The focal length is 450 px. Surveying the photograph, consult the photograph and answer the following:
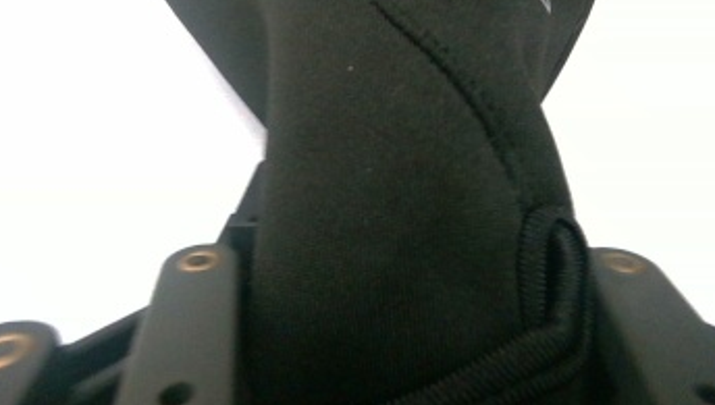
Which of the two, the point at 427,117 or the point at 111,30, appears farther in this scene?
the point at 111,30

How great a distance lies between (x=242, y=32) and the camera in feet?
0.352

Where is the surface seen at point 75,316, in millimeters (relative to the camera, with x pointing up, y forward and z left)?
(-27, 107, 67)

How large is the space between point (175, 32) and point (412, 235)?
0.083 meters

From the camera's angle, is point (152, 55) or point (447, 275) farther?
point (152, 55)

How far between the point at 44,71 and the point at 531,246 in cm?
13.1

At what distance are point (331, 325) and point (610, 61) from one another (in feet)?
0.336

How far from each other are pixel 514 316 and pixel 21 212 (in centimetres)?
11.8

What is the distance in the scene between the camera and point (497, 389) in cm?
6.7

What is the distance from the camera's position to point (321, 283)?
2.91 inches

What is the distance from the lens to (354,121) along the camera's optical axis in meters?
0.079

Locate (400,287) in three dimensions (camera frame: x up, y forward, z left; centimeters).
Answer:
(-1.4, 7.4, -0.7)

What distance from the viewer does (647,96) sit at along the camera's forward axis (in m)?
0.128

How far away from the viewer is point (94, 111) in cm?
12.0

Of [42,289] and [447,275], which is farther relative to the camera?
[42,289]

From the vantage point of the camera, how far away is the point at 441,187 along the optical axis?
0.253 ft

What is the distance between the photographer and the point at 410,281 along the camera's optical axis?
0.242ft

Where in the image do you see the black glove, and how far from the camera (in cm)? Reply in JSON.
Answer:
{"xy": [393, 223], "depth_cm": 7.6}
